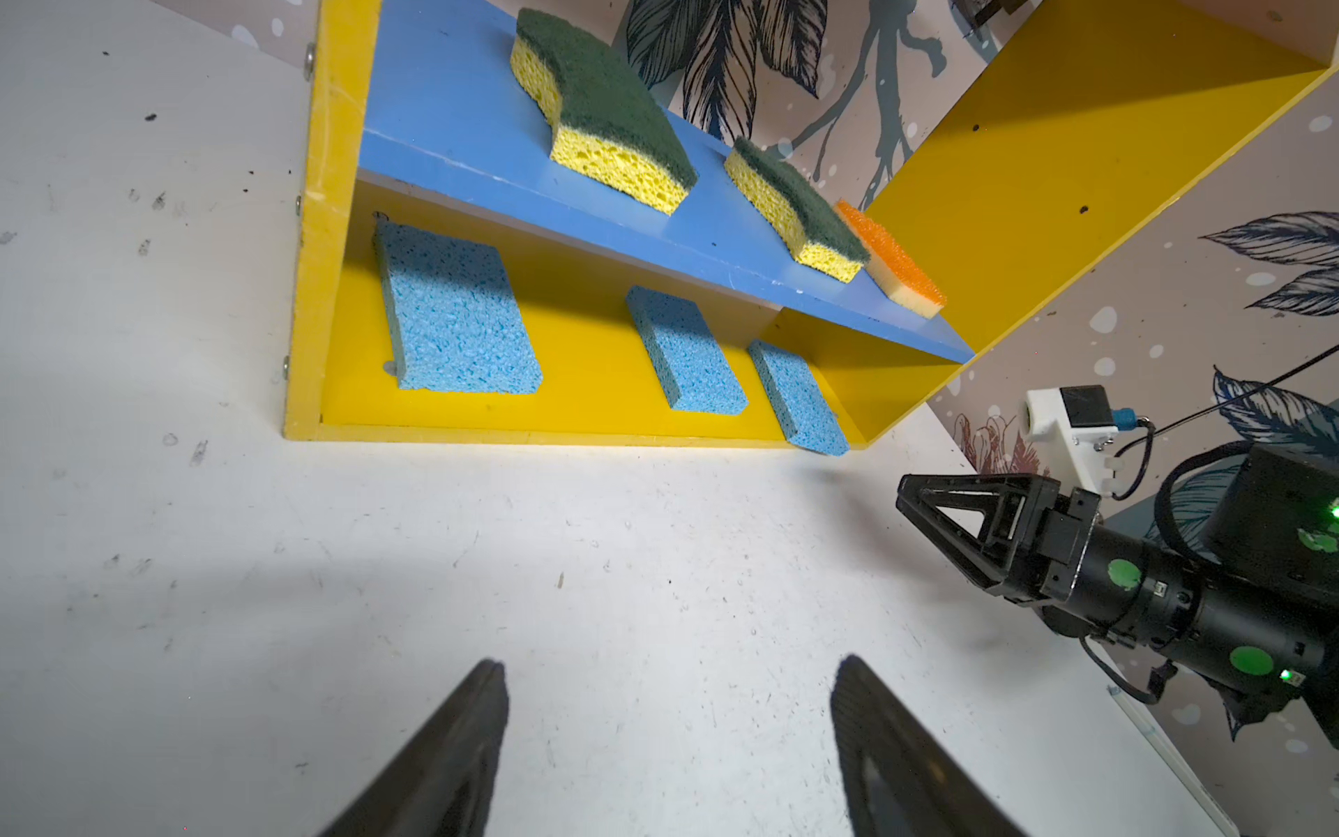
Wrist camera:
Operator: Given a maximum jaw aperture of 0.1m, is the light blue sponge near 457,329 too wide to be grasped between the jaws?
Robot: no
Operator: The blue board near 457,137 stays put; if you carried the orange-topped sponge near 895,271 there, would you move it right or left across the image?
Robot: left
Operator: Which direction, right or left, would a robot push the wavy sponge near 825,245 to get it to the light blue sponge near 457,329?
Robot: left
